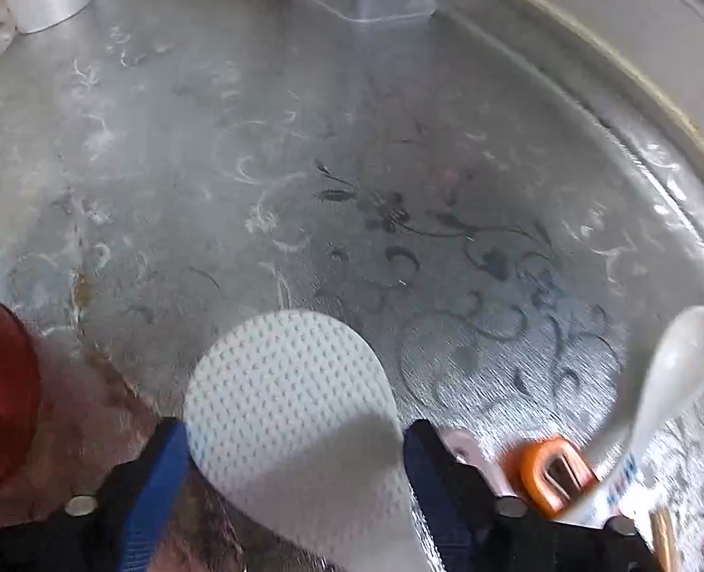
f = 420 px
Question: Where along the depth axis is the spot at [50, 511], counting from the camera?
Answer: 9.9 centimeters

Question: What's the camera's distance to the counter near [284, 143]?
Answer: 18.5 centimeters

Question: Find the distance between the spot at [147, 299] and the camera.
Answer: 14.3 centimeters

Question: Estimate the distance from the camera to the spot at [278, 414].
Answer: 12.0 centimeters

